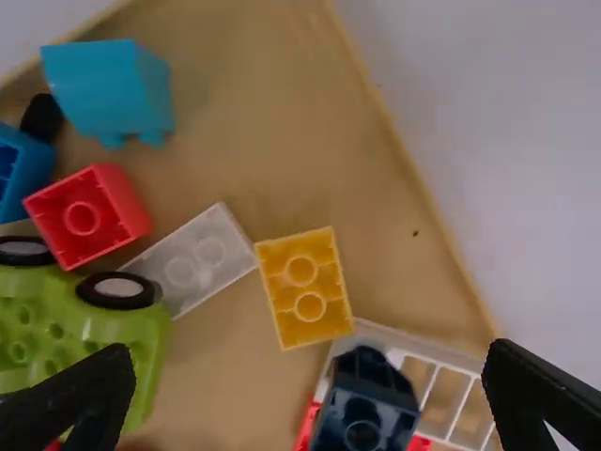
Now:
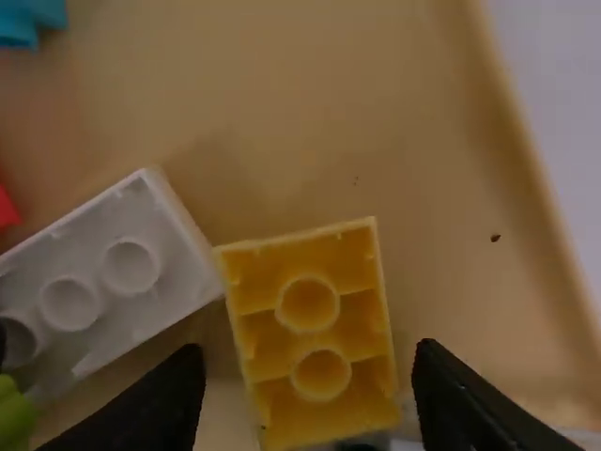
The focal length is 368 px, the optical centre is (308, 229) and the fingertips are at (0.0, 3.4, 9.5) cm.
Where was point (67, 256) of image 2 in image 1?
[178, 249]
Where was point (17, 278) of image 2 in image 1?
[153, 260]
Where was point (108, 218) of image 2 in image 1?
[199, 229]
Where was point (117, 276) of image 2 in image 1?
[204, 259]
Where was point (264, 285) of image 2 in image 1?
[278, 262]
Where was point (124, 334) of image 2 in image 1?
[207, 289]
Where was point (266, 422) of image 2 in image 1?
[283, 334]
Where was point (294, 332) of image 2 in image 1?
[294, 285]
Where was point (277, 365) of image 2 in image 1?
[288, 304]
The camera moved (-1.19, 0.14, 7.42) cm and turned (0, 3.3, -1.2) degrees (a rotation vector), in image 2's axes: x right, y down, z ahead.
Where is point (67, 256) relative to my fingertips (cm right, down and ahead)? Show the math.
Same point in image 1: (178, 249)
Lens distortion: small
With the camera's turn undone = (178, 249) rotated by (0, -3.3, 1.2) degrees = (153, 246)
Disparity in x = 153 − 67 = 86 px
Pixels from centre = 153 − 308 = -155 px
Depth = (focal length × move right − pixels from centre × move ahead) / disparity = (368 × (-1.19) − (-155) × 7.42) / 86 = (-437.92 − (-1150.1)) / 86 = 712.18 / 86 = 8.3 cm
Right of the camera = (x − centre x) × depth / focal length = (67 − 308) × 8.3 / 368 = -5.4 cm
Down from the camera = (y − centre y) × depth / focal length = (256 − 229) × 8.3 / 368 = 0.6 cm
From the fingertips = (right, down, depth) − fingertips = (-5.4, 0.6, 8.3) − (0.0, 3.4, 9.5) = (-5.4, -2.8, -1.2) cm
Would closing now pinch that exact spot? no
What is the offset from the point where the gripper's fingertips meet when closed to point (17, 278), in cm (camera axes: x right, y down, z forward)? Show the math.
Same point in image 1: (153, 260)
Lens distortion: small
With the camera's turn undone = (153, 260) rotated by (0, -3.3, 1.2) degrees = (127, 257)
Disparity in x = 127 − 17 = 110 px
Pixels from centre = 127 − 308 = -181 px
Depth = (focal length × move right − pixels from centre × move ahead) / disparity = (368 × (-1.19) − (-181) × 7.42) / 110 = (-437.92 − (-1343.02)) / 110 = 905.1 / 110 = 8.2 cm
Right of the camera = (x − centre x) × depth / focal length = (17 − 308) × 8.2 / 368 = -6.5 cm
Down from the camera = (y − centre y) × depth / focal length = (278 − 229) × 8.2 / 368 = 1.1 cm
From the fingertips = (right, down, depth) − fingertips = (-6.5, 1.1, 8.2) − (0.0, 3.4, 9.5) = (-6.5, -2.3, -1.3) cm
Would closing now pinch that exact spot? no
